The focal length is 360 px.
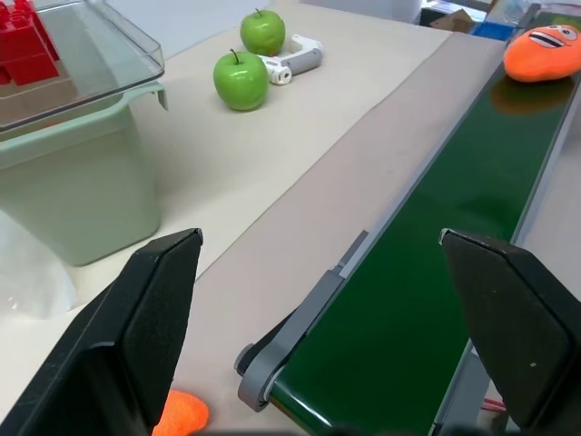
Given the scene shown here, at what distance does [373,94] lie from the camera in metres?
0.505

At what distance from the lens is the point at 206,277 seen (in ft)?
1.042

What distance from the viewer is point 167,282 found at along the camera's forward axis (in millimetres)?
76

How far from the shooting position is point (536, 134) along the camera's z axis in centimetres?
31.1

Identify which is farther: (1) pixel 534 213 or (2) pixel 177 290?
(1) pixel 534 213

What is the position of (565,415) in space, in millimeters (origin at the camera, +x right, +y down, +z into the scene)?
(47, 34, 61)

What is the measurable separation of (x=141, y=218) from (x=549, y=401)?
0.323 meters

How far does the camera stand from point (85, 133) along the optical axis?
246 millimetres

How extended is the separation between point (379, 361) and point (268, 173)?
25.9 cm

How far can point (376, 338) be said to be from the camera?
0.203 meters

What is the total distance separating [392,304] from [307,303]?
51 mm

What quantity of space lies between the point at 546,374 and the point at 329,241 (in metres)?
0.273

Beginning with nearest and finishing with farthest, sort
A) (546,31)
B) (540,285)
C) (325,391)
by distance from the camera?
(540,285) → (325,391) → (546,31)

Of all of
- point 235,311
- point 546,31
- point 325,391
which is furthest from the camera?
point 546,31

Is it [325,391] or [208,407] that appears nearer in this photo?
[325,391]

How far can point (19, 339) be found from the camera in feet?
0.944

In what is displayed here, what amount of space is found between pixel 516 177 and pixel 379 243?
0.418 feet

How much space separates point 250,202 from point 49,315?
205 millimetres

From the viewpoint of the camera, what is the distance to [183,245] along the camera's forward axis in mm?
88

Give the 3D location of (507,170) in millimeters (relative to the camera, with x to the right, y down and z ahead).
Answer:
(173, -39, 282)

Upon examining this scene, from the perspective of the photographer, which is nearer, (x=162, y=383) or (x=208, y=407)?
(x=162, y=383)

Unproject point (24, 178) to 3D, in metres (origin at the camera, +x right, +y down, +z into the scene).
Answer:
(-0.184, -0.029, 0.246)

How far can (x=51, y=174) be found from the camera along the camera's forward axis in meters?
0.254
